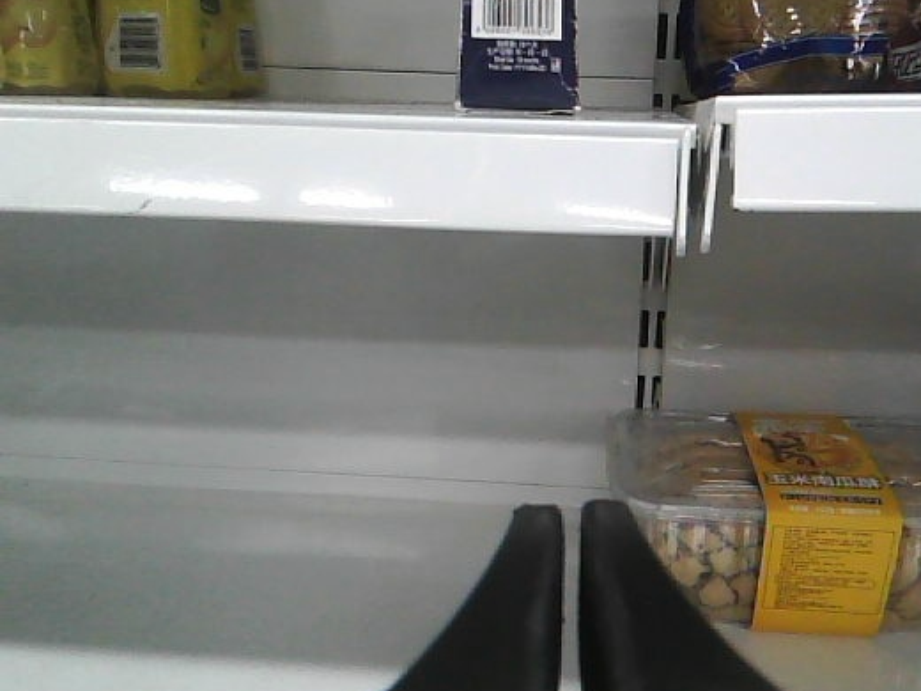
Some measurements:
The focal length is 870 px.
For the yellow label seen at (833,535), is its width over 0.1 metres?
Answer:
no
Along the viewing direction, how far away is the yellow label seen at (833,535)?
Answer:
roughly 477 millimetres
